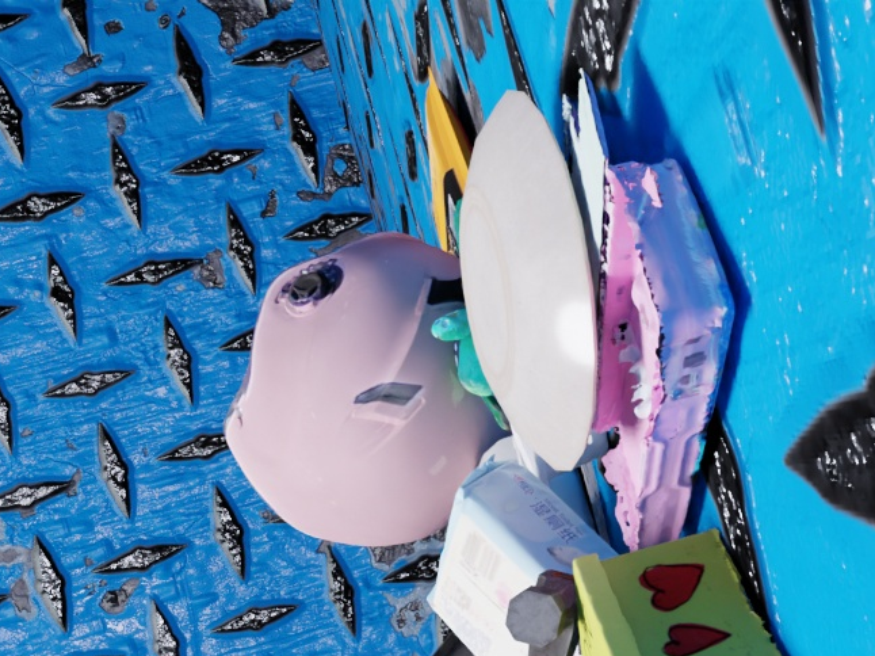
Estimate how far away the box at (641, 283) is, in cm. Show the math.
Edges: (584, 73), (632, 550)
True size ≈ 22.1 cm
Apparent size = √((632 - 584)² + (550 - 73)²) = 479 px
Focal length ≈ 1240 px
Distance = focal length × true size / apparent size = 1240 × 22.1 / 479 = 57.2 cm
